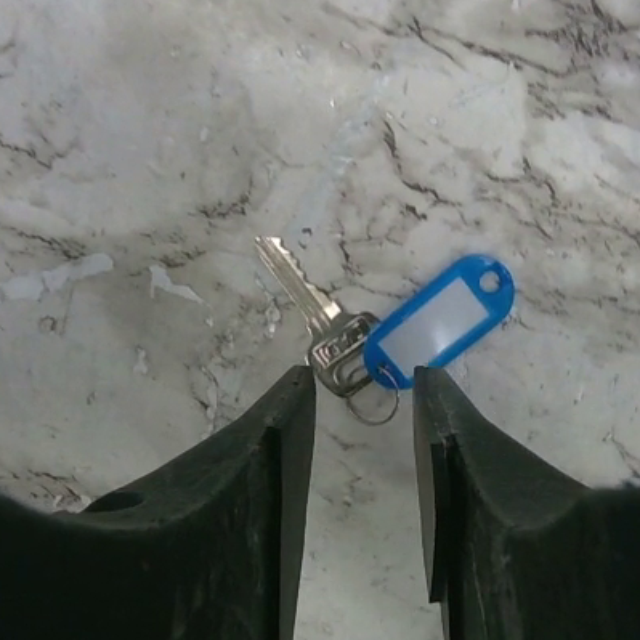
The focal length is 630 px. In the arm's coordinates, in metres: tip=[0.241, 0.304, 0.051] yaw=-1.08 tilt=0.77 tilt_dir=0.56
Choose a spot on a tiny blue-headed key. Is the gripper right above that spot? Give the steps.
Tiny blue-headed key: pixel (470, 297)
Where the gripper would land: (374, 352)
Offset right in the image ≈ 0.027 m
Offset up in the image ≈ 0.015 m
Image right, in the arm's axes = (cos(yaw), sin(yaw)) = (cos(-1.08), sin(-1.08)) = (0.471, -0.882)
Image up, in the arm's axes = (-sin(yaw), cos(yaw)) = (0.882, 0.471)
Move = offset right × image right + offset up × image up = 0.027 × (0.471, -0.882) + 0.015 × (0.882, 0.471) = (0.026, -0.017) m
New position = tip + move = (0.241, 0.304) + (0.026, -0.017) = (0.267, 0.287) m
Distance to move = √(0.026² + (-0.017)²) = 0.031 m
Lined up (within 0.02 m)? 0.031 ≥ 0.02, so no
